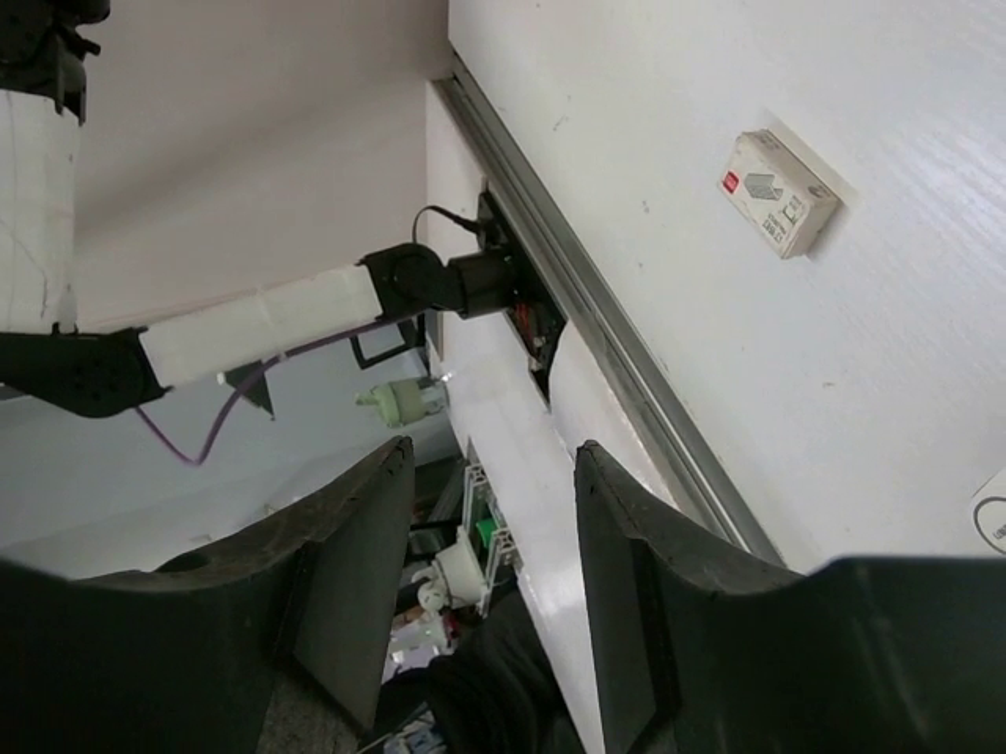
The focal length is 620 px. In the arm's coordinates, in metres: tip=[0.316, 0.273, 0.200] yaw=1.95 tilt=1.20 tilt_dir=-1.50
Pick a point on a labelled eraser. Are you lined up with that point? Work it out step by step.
Labelled eraser: at (778, 192)
Going straight down, the gripper lands at: (1005, 314)
Offset right in the picture ≈ -0.097 m
Offset up in the picture ≈ 0.016 m
Picture right, in the arm's axes = (cos(yaw), sin(yaw)) = (cos(1.95), sin(1.95)) = (-0.370, 0.929)
Picture up, in the arm's axes = (-sin(yaw), cos(yaw)) = (-0.929, -0.370)
Move = offset right · picture right + offset up · picture up = -0.097 · (-0.370, 0.929) + 0.016 · (-0.929, -0.370) = (0.021, -0.096) m
Target = tip + move = (0.316, 0.273) + (0.021, -0.096) = (0.337, 0.177) m
Distance to move = √(0.021² + (-0.096)²) = 0.098 m
Lined up (within 0.02 m)? 0.098 ≥ 0.02, so no
